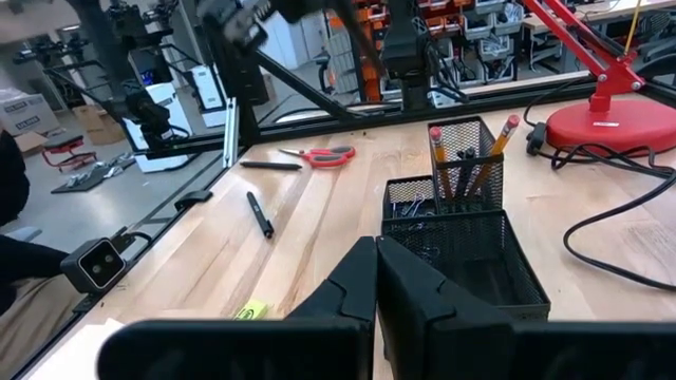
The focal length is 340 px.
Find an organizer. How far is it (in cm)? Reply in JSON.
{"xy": [466, 133], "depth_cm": 33.0}
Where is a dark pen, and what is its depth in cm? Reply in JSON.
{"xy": [266, 226], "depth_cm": 43.3}
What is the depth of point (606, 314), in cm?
24.4
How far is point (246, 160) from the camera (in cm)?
67.5
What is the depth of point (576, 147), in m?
0.418
